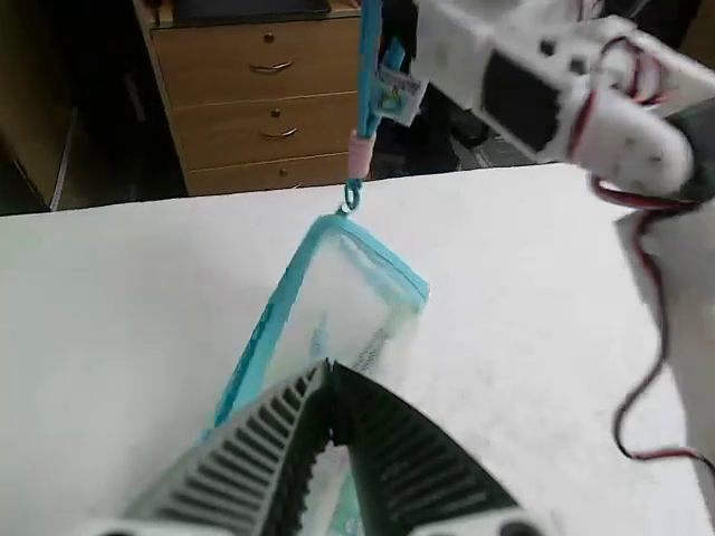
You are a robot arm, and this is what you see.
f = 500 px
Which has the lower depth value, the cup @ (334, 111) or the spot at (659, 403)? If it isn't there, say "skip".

skip

